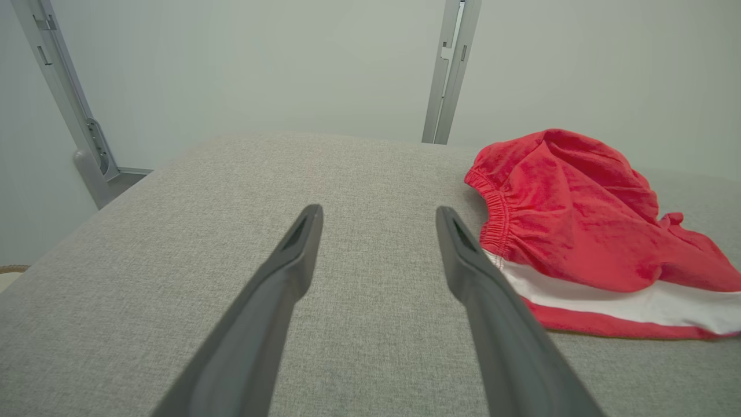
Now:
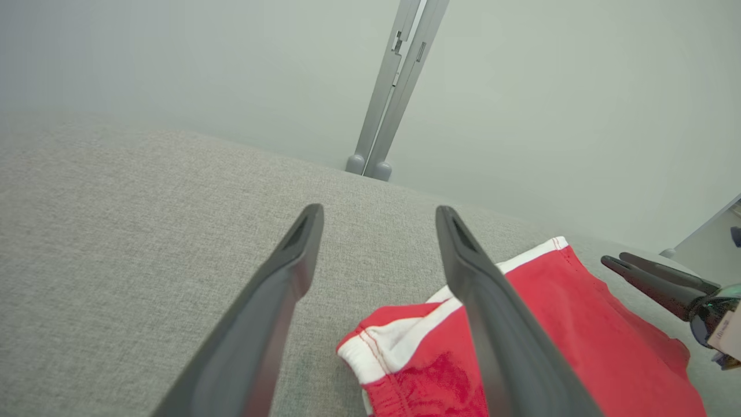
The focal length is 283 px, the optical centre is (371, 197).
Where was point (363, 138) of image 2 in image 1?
[426, 130]
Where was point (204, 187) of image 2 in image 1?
[358, 151]
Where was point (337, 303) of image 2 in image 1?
[456, 189]
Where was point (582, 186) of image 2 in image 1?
[627, 137]
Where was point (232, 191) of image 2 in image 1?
[373, 151]
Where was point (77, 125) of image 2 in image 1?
[269, 134]
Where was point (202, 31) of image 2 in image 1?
[302, 73]
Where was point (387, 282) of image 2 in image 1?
hidden
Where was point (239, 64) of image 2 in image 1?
[329, 92]
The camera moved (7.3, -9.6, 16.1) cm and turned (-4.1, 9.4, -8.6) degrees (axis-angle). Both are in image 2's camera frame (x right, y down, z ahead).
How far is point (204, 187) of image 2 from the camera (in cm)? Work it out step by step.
Match in image 1: (358, 151)
Lens distortion: small
Corrected for the turn = (358, 151) rotated by (4.1, -9.4, 8.6) degrees = (319, 124)
Disparity in x = 319 - 204 = 115 px
Pixels from centre = 319 - 371 = -52 px
Depth = (focal length * move right - pixels from centre * move ahead) / disparity = (283 * 7.3 - (-52) * 16.1) / 115 = (2065.9 - (-837.2)) / 115 = 2903.1 / 115 = 25.2 cm
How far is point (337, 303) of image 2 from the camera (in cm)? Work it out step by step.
Match in image 1: (456, 189)
Lens distortion: small
Corrected for the turn = (456, 189) rotated by (4.1, -9.4, 8.6) degrees = (409, 178)
Disparity in y = 178 - 303 = -125 px
Pixels from centre = 178 - 197 = -19 px
Depth = (focal length * move down - pixels from centre * move ahead) / disparity = (283 * (-9.6) - (-19) * 16.1) / (-125) = (-2716.8 - (-305.9)) / (-125) = -2410.9 / (-125) = 19.3 cm
